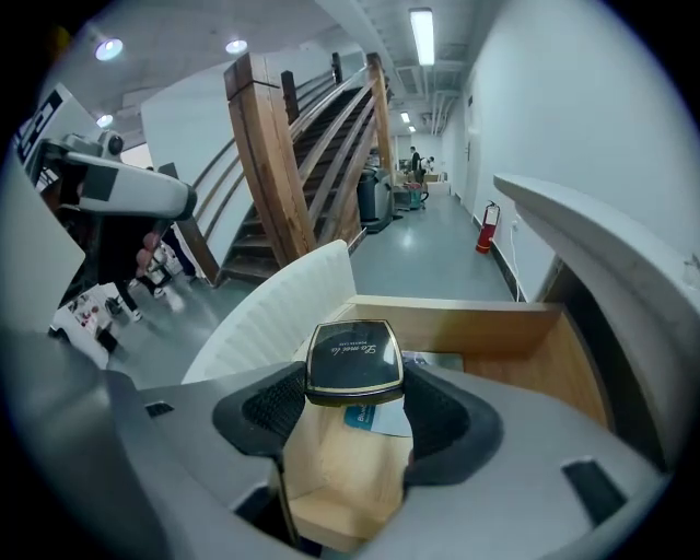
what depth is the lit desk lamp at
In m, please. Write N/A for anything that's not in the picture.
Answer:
N/A
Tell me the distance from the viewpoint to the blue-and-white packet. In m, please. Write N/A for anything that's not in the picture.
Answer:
0.17 m
